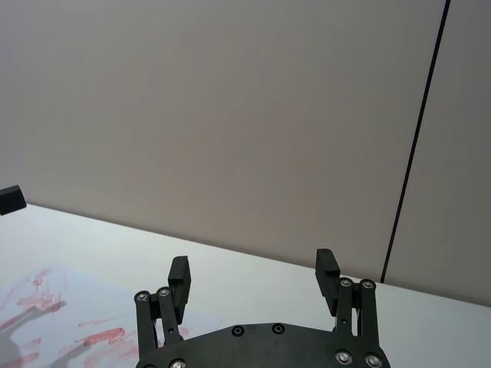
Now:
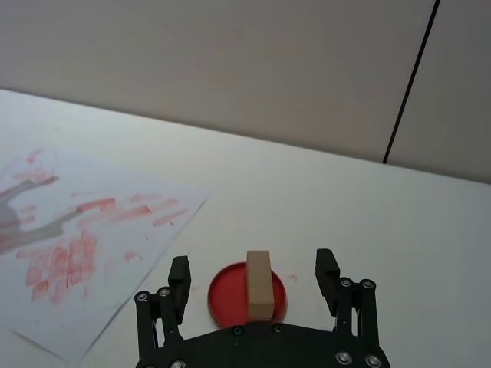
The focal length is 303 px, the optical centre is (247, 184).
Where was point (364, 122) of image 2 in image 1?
[361, 244]
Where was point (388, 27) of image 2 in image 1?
[375, 168]
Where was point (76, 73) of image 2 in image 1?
[88, 190]
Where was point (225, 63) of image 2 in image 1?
[232, 189]
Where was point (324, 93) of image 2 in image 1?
[323, 218]
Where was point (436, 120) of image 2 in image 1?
[425, 244]
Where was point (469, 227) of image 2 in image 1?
[476, 354]
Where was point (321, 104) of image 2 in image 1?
[320, 227]
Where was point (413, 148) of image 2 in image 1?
[407, 268]
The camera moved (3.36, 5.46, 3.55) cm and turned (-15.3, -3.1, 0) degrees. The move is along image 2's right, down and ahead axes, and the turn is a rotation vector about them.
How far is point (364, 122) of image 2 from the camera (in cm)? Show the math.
In image 1: (361, 244)
Lens distortion: small
Corrected for the turn = (361, 244) rotated by (15.3, 3.1, 0) degrees = (378, 163)
Parallax in y = 163 - 122 = 41 px
Pixels from centre = 163 - 184 = -21 px
Depth = (focal length × move down - pixels from centre × move ahead) / parallax = (303 × 5.46 - (-21) × 3.55) / 41 = (1654.38 - (-74.55)) / 41 = 1728.93 / 41 = 42.2 cm
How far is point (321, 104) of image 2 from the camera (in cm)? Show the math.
In image 1: (320, 227)
Lens distortion: small
Corrected for the turn = (320, 227) rotated by (15.3, 3.1, 0) degrees = (338, 146)
Parallax in y = 146 - 104 = 42 px
Pixels from centre = 146 - 184 = -38 px
Depth = (focal length × move down - pixels from centre × move ahead) / parallax = (303 × 5.46 - (-38) × 3.55) / 42 = (1654.38 - (-134.9)) / 42 = 1789.28 / 42 = 42.6 cm
